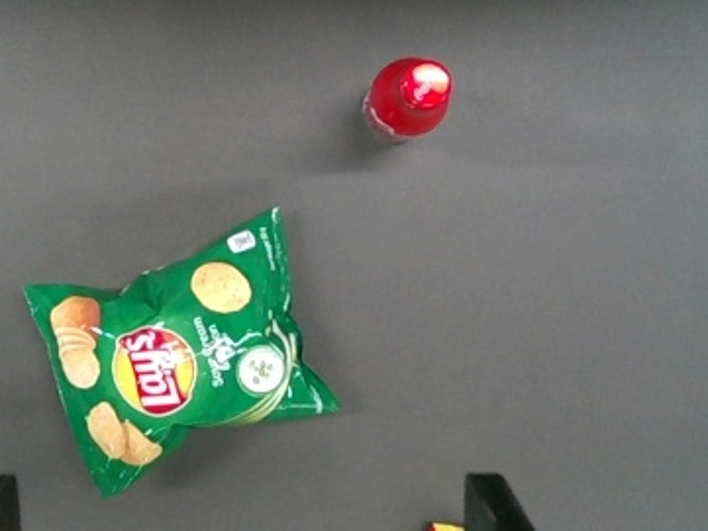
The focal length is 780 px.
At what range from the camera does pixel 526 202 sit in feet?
2.00

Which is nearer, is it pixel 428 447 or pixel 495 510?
pixel 495 510

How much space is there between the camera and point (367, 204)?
59.9cm

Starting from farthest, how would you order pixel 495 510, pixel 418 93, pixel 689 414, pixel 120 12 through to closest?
pixel 689 414 > pixel 120 12 > pixel 418 93 > pixel 495 510

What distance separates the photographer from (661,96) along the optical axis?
611 millimetres

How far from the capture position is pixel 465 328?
61.8 centimetres

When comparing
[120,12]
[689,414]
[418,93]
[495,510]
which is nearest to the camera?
[495,510]

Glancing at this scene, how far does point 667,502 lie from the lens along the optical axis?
651 millimetres

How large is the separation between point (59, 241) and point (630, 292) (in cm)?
44.3

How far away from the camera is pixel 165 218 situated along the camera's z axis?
0.59m

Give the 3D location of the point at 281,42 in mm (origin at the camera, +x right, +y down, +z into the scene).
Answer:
(-55, -171, 582)

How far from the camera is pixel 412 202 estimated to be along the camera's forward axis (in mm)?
602

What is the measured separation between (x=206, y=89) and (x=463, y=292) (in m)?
0.25

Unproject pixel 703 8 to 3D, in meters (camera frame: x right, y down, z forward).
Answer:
(0.262, -0.195, 0.607)

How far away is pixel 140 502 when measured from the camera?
24.25 inches

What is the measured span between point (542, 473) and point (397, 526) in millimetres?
121

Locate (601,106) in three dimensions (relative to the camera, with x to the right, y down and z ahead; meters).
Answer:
(0.187, -0.122, 0.607)

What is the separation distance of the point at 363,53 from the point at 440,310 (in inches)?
8.13

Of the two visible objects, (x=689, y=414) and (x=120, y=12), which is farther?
(x=689, y=414)

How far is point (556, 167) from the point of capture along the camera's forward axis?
60.8 cm

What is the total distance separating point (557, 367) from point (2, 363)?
435 mm

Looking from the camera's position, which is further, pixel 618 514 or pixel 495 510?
pixel 618 514

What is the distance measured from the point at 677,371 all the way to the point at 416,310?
0.21m
